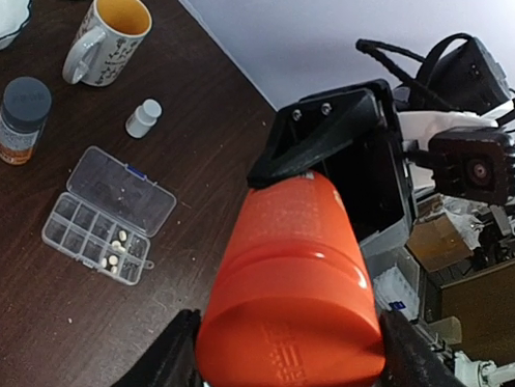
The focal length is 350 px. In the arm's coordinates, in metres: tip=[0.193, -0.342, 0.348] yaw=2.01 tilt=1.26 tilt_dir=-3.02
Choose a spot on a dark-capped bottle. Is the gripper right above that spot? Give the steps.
Dark-capped bottle: pixel (22, 118)
Where the gripper would land: (289, 330)
Offset right in the image ≈ -0.128 m
Offset up in the image ≈ 0.170 m
Image right, in the arm's axes = (cos(yaw), sin(yaw)) = (cos(2.01), sin(2.01)) = (-0.425, 0.905)
Image up, in the arm's axes = (-sin(yaw), cos(yaw)) = (-0.905, -0.425)
Move = offset right · image right + offset up · image up = -0.128 · (-0.425, 0.905) + 0.170 · (-0.905, -0.425) = (-0.099, -0.188) m
Target = tip + move = (0.193, -0.342) + (-0.099, -0.188) = (0.094, -0.530) m
Length of the move = √((-0.099)² + (-0.188)²) = 0.212 m
Lined up (within 0.02 m)? 0.212 ≥ 0.02, so no
